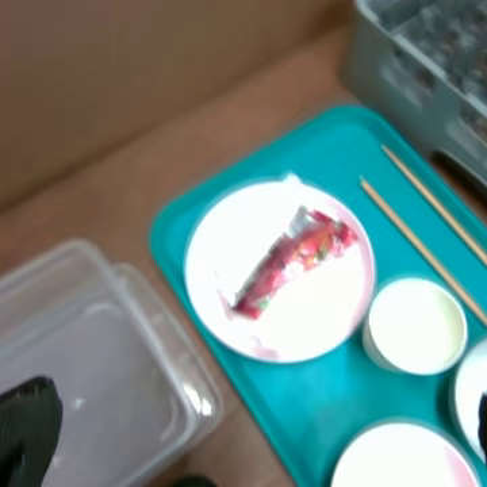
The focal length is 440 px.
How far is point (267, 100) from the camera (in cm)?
53.8
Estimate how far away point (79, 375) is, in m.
0.42
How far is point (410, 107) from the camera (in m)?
0.48
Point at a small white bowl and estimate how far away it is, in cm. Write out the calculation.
Location: (415, 333)
Endpoints: (368, 317), (465, 336)
Span in pixels = sqrt((465 - 368)^2 + (336 - 317)^2) = 99 px
Physical span: about 7.8 cm
Distance = focal length * physical span / span in pixels = 440 * 7.8 / 99 = 34.7 cm
